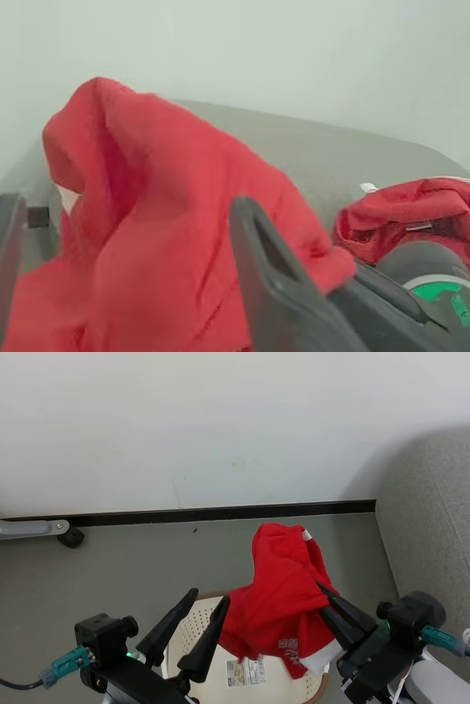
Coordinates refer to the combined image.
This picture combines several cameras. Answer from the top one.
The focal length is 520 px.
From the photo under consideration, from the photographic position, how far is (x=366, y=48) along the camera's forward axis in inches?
40.37

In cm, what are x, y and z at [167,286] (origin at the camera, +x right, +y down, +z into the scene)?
(-1.9, 3.3, 15.1)

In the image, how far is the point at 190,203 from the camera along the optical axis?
6.30 inches

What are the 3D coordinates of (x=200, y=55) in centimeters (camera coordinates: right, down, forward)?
(-5.1, -18.2, 79.4)

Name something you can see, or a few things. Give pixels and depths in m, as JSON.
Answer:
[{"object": "clothing", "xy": [130, 300], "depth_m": 0.150}]

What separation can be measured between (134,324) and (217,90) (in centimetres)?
74.3

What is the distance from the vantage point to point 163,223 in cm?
16.0

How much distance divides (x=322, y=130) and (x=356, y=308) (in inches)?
32.89

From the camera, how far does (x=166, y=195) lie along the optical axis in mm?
163

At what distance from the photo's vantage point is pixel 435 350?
0.207 meters

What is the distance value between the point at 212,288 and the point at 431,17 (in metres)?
1.055

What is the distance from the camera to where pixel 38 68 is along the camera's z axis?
0.638 m

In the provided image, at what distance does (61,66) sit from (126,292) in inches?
22.62

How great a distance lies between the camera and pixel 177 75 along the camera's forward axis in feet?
2.603

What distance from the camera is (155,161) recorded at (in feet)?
0.547
